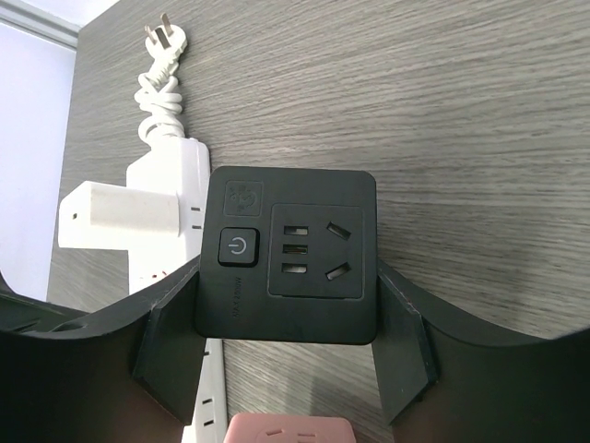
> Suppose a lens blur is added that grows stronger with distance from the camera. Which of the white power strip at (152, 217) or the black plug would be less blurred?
the black plug
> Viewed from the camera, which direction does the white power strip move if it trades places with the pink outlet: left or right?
right
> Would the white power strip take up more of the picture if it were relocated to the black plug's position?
yes
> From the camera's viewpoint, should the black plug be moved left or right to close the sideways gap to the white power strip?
left
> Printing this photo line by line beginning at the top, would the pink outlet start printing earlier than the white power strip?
no
